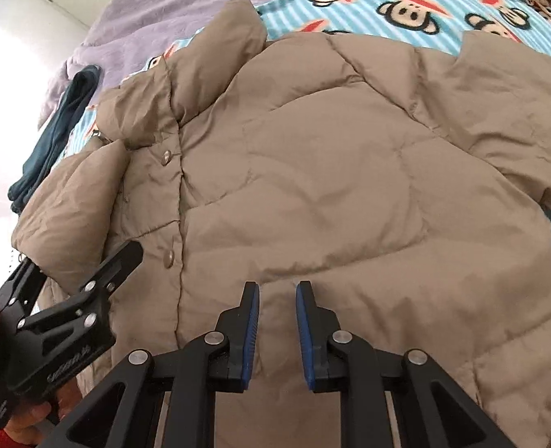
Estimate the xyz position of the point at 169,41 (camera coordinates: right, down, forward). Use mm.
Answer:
(-187, -323, 327)

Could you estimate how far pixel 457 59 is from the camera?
109 mm

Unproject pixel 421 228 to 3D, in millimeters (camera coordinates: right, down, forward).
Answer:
(71, 2, 107)

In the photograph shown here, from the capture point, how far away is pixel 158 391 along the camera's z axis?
5.9 cm

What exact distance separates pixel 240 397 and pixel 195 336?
0.155 feet

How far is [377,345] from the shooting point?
0.10m

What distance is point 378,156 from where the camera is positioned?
0.13 meters

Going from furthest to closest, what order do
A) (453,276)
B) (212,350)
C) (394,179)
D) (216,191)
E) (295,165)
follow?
(216,191) → (295,165) → (394,179) → (453,276) → (212,350)

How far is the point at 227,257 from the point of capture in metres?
0.15

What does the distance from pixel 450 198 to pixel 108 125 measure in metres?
0.31

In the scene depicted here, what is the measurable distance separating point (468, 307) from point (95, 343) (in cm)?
17.8

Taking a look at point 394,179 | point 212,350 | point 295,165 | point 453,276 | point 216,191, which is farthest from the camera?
point 216,191

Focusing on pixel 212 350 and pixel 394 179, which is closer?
pixel 212 350

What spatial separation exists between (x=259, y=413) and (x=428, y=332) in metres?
0.10

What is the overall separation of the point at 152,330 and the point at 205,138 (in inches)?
6.34

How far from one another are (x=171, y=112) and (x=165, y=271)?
14.4 cm

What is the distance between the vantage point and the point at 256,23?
178mm

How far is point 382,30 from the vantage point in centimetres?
18.4

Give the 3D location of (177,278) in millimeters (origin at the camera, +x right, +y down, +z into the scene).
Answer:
(-69, 38, 165)

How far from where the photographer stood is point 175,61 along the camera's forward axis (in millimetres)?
198

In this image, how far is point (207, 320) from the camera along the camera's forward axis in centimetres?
14.2

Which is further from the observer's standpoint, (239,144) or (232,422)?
(239,144)

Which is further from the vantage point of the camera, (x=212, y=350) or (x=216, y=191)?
(x=216, y=191)
